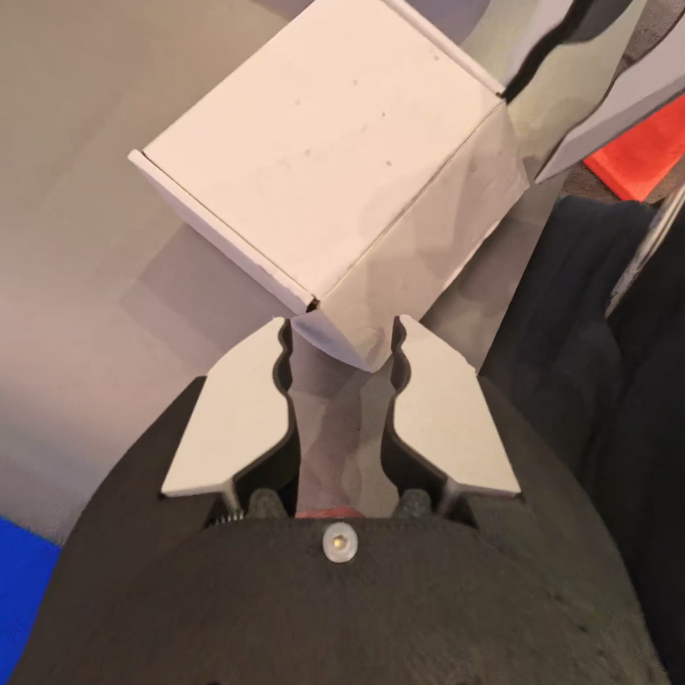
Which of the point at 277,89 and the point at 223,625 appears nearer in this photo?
the point at 223,625

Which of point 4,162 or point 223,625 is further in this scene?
point 4,162

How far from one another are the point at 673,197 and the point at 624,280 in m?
0.047

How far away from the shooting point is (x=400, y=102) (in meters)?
0.142

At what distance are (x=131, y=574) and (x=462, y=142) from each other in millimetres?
193

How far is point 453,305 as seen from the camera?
7.43 inches

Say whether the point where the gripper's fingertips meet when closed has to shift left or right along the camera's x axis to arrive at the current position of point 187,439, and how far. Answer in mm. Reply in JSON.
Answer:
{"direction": "left", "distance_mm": 38}

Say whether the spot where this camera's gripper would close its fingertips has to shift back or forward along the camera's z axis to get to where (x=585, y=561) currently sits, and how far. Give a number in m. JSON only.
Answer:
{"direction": "back", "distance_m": 0.093}

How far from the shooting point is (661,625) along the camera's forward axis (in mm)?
115

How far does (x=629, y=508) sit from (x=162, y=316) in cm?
26.1

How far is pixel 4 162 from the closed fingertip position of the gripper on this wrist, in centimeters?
22.8

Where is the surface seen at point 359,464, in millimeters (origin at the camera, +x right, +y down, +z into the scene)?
(10, 72, 170)

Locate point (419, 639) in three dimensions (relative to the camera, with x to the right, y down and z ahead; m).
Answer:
(0.010, 0.040, 0.039)

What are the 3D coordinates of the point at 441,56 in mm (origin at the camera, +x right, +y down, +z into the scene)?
(51, -147, 148)

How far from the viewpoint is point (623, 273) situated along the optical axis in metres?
0.179

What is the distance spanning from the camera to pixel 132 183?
0.587 feet

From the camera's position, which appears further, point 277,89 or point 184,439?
point 277,89

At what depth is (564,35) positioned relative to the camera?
14.5 centimetres

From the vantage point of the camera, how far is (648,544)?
12.4 cm

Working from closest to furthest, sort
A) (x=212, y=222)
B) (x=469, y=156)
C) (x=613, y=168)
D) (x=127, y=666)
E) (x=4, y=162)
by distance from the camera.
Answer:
(x=127, y=666)
(x=212, y=222)
(x=469, y=156)
(x=4, y=162)
(x=613, y=168)

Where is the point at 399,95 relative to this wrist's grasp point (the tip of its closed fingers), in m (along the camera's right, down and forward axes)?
(0.028, -0.113, 0.000)

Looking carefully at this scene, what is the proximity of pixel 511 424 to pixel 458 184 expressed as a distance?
0.421ft

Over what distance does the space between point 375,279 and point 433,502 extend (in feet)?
0.323

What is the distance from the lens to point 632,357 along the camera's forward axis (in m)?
0.157

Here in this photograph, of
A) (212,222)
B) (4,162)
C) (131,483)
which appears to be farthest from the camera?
(4,162)

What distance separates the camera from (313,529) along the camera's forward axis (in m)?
0.050

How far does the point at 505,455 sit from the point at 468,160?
14.8cm
